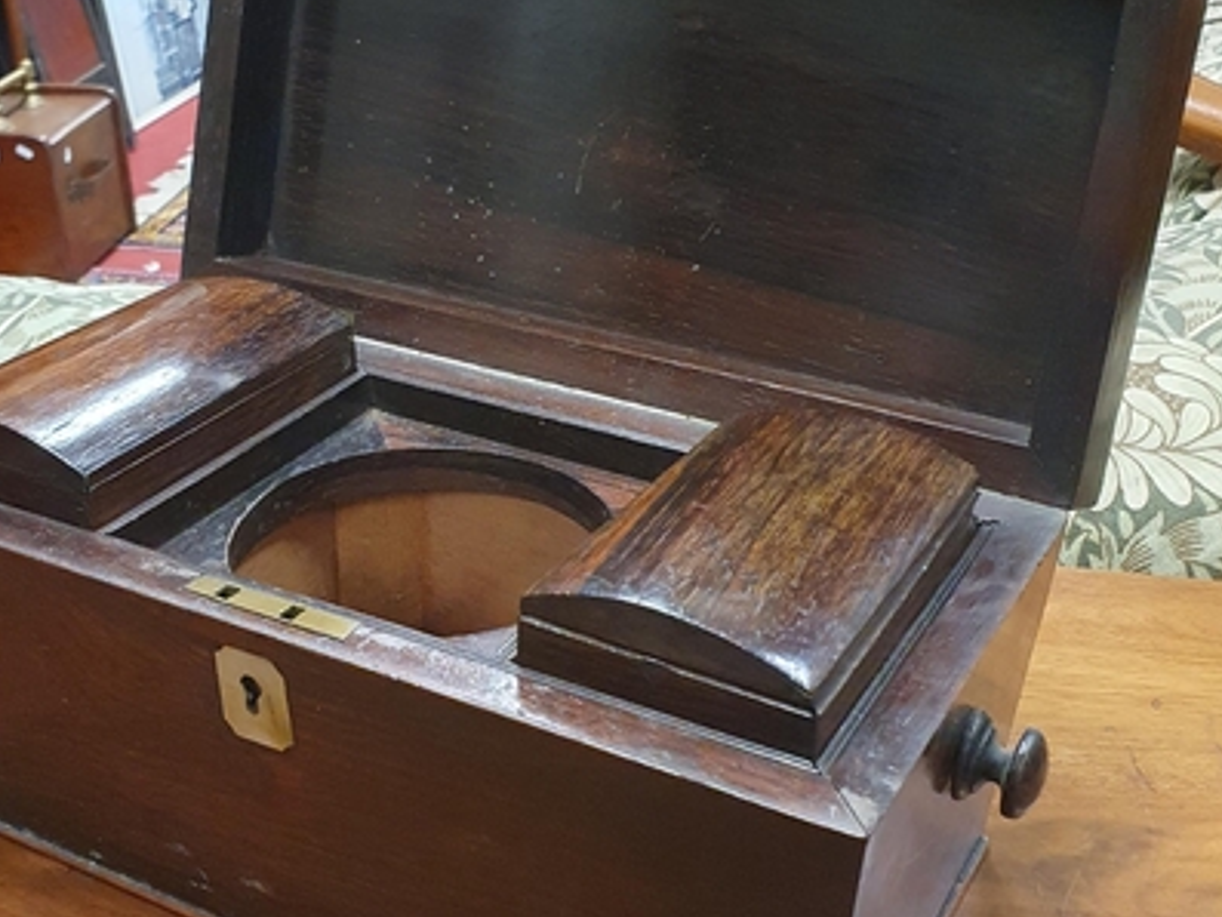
### Determine the distance from the point at (370, 583) to the circular cut-out opening located at (417, 536). [m] Number only.
0.022

### How far is it from the wooden base of box located at (447, 804) over to the second domed compartment lid located at (758, 573) in m? Number only.
0.096

### Range to the wooden base of box located at (447, 804) in m? Number only.
0.576

### Give the 3D distance separating the wooden box located at (561, 450) and the open lid located at (703, 127). [m] Number only.
0.103

### Let me know the depth of the wooden box located at (561, 450). [m] Number only.
0.689

### How far into the scene is the point at (370, 583), counting from the camera in m? Number only.
0.725

